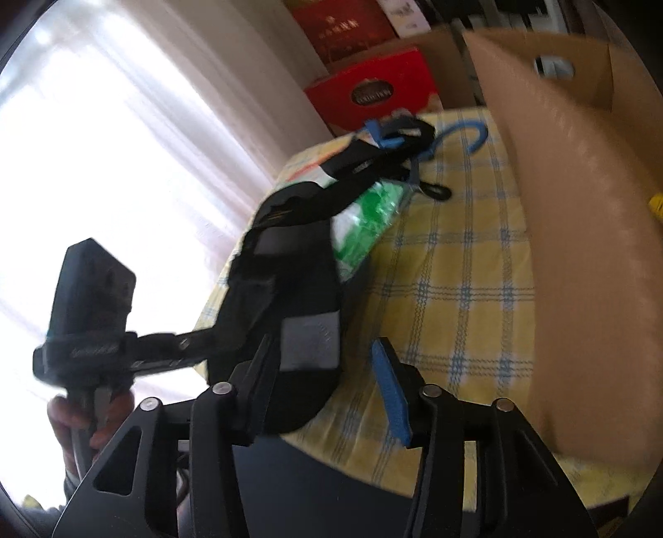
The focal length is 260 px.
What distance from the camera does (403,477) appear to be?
0.342 ft

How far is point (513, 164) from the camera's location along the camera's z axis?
16.3cm

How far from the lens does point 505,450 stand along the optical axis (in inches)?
1.76

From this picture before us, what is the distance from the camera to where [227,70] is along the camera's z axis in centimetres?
36.0

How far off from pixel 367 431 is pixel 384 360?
6.5 centimetres

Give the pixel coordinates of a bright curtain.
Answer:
[124,123]

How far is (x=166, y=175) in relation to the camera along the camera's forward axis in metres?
0.40

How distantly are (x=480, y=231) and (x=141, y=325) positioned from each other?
0.61m

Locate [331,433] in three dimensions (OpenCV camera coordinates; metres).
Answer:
(0.005, 0.102, 0.143)

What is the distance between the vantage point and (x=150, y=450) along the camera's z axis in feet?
0.15

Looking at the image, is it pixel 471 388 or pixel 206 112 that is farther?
pixel 206 112

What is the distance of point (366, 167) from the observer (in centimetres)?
17.5

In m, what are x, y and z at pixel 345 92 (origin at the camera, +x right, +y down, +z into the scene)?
(0.054, -0.468, 0.530)

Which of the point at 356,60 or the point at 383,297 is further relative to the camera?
the point at 356,60

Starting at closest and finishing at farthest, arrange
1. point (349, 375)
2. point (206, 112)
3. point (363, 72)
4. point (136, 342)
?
point (136, 342) < point (349, 375) < point (206, 112) < point (363, 72)

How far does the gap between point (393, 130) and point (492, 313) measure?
196mm

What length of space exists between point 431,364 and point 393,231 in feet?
0.39

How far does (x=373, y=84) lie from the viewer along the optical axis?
1.599 feet
